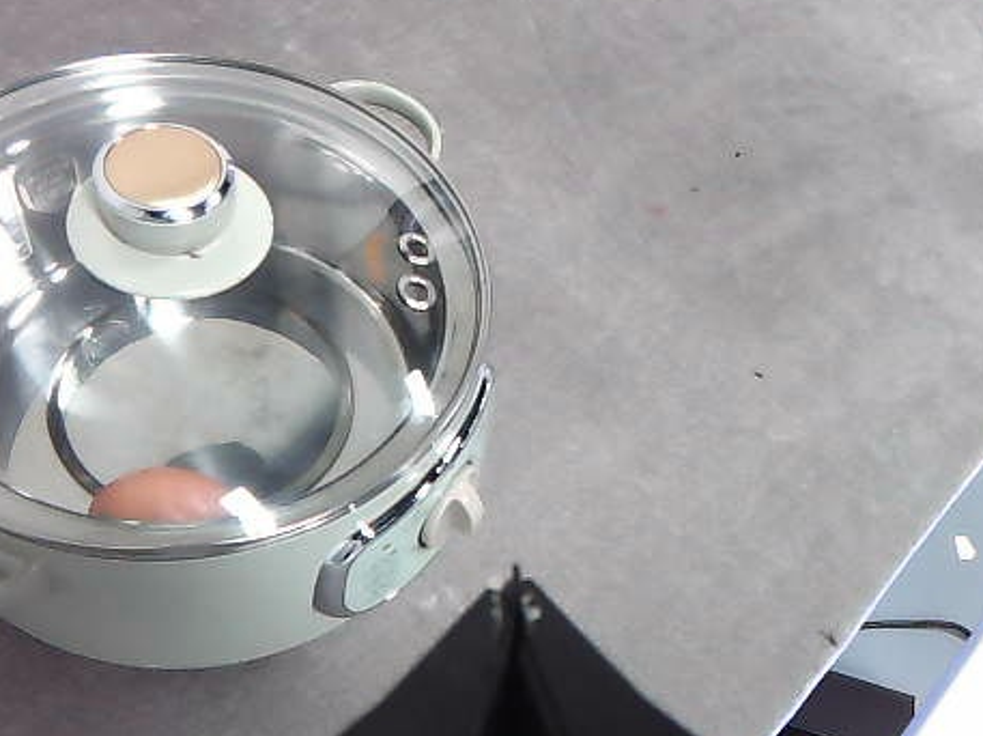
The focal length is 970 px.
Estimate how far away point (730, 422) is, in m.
0.56
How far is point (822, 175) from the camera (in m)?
0.69
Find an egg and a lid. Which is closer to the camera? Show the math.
Egg: at (164, 491), depth ~ 34.9 cm
Lid: at (63, 345), depth ~ 43.4 cm
Compare the depths: 34.9 < 43.4
Closer to the camera: egg
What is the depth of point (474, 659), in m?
0.10
